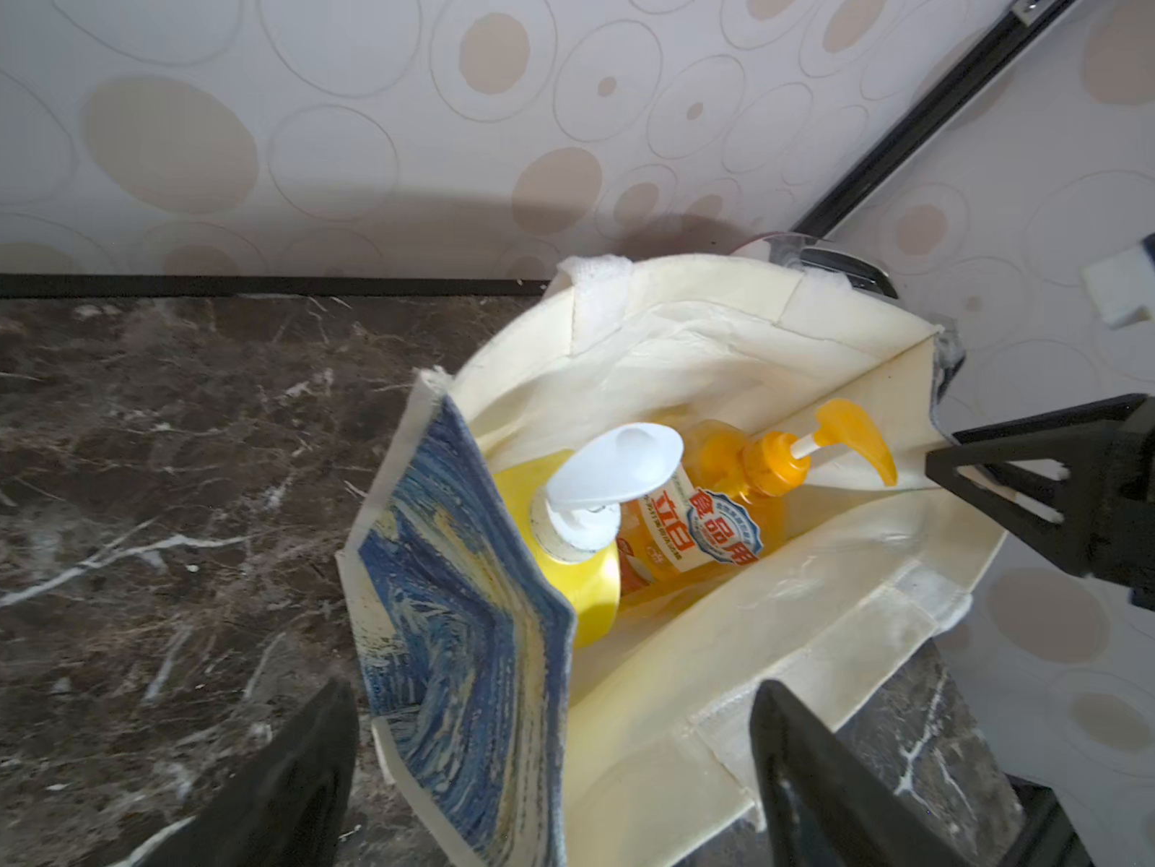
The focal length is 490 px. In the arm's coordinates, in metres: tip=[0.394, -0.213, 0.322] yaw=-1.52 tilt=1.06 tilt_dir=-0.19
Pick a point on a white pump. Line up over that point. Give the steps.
White pump: at (616, 466)
Where the gripper would land: (380, 735)
Offset right in the image ~ 0.031 m
Offset up in the image ~ 0.066 m
Image right, in the arm's axes = (cos(yaw), sin(yaw)) = (cos(-1.52), sin(-1.52)) = (0.051, -0.999)
Image up, in the arm's axes = (-sin(yaw), cos(yaw)) = (0.999, 0.051)
Move = offset right * image right + offset up * image up = 0.031 * (0.051, -0.999) + 0.066 * (0.999, 0.051) = (0.068, -0.028) m
New position = tip + move = (0.394, -0.213) + (0.068, -0.028) = (0.462, -0.241) m
Distance to move = sqrt(0.068**2 + (-0.028)**2) = 0.074 m
Lined up already (within 0.02 m)? 0.074 >= 0.02, so no
